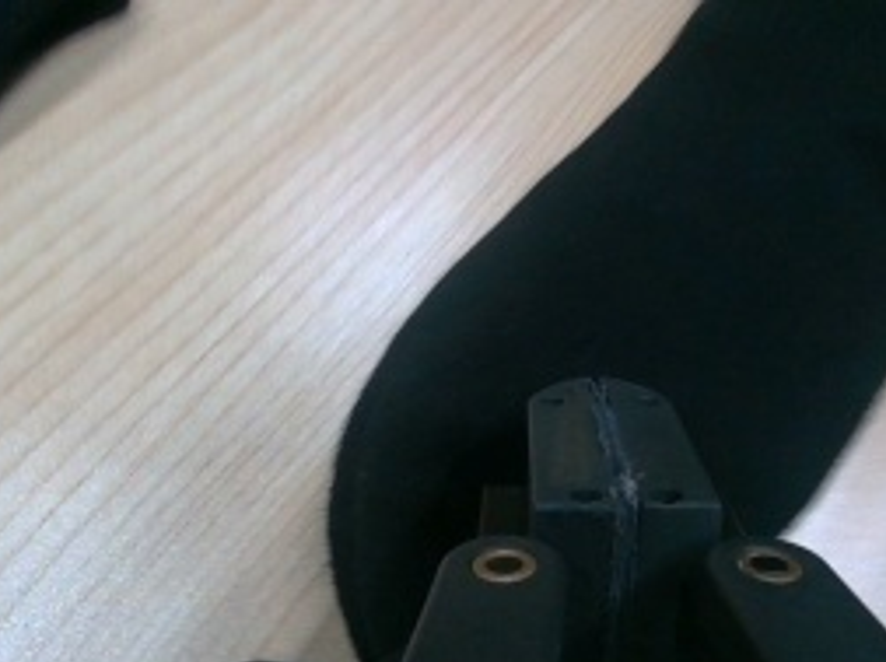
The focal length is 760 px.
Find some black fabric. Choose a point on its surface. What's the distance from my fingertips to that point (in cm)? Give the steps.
Where the fingertips would meet: at (586, 471), depth ~ 11.4 cm
Black fabric: at (726, 260), depth ~ 14.6 cm
Ahead = object depth - fingertip depth = 14.6 - 11.4 = 3.2 cm
Right of the fingertips ~ 3.0 cm
Down from the fingertips ~ -3.8 cm
Distance = sqrt(ahead**2 + right**2 + down**2) = sqrt(3.2**2 + 3.0**2 + (-3.8)**2) = 5.8 cm
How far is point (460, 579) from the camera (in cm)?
7.1
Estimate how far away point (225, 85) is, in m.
0.157
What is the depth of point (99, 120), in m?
0.149
